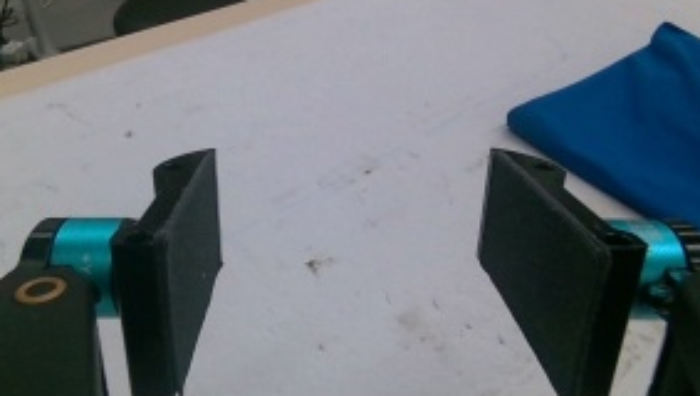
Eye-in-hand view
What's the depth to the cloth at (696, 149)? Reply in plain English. The cloth at (696, 149) appears at a camera distance of 331mm.
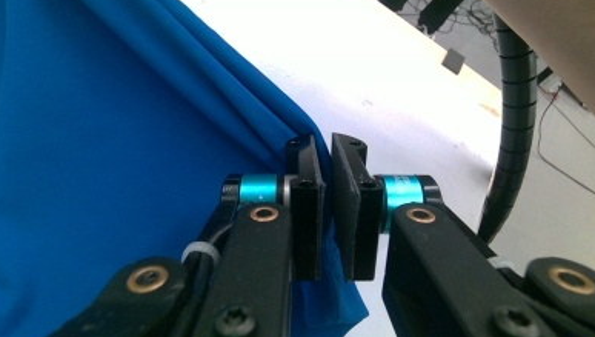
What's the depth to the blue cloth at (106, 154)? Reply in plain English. The blue cloth at (106, 154) appears at a camera distance of 133mm.
